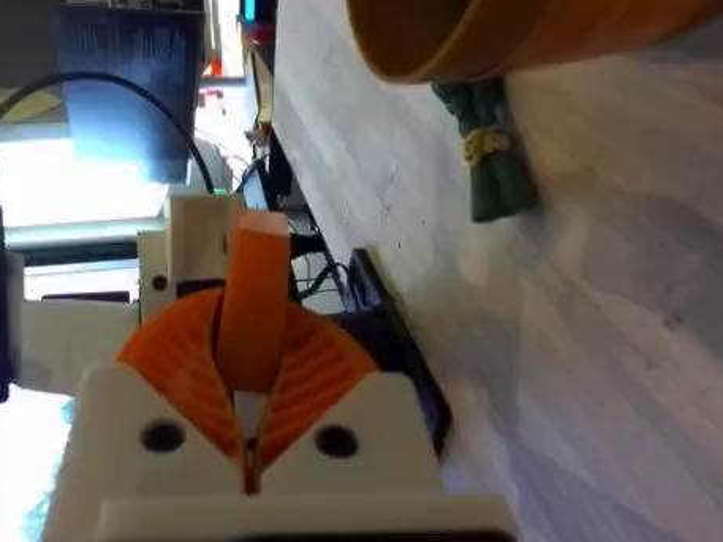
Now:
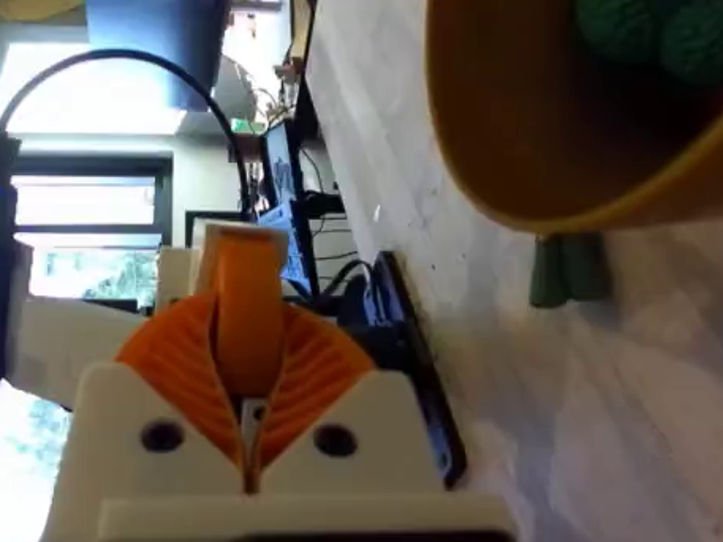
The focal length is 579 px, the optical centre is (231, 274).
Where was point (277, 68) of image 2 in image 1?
[248, 133]
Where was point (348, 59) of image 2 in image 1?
[306, 95]
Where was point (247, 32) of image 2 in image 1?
[217, 110]
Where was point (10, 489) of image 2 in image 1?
out of view
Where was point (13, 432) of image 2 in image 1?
[10, 530]
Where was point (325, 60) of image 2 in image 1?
[288, 107]
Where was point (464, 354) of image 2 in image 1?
[435, 313]
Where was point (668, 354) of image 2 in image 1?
[587, 230]
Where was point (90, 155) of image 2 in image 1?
[76, 243]
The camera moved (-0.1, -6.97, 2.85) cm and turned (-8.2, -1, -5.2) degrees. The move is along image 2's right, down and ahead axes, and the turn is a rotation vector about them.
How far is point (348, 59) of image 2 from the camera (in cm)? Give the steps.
In image 1: (306, 95)
Lens distortion: small
With the camera's turn undone = (306, 95) rotated by (8.2, 1, 5.2) degrees = (342, 7)
Disparity in y = 7 - 59 = -52 px
Pixels from centre = 7 - 274 = -267 px
Depth = (focal length * move down - pixels from centre * move ahead) / disparity = (579 * (-6.97) - (-267) * 2.85) / (-52) = (-4035.63 - (-760.95)) / (-52) = -3274.68 / (-52) = 63.0 cm
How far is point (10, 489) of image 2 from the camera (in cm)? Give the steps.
In image 1: out of view, so can't triangulate
Estimated depth ~ 266.5 cm
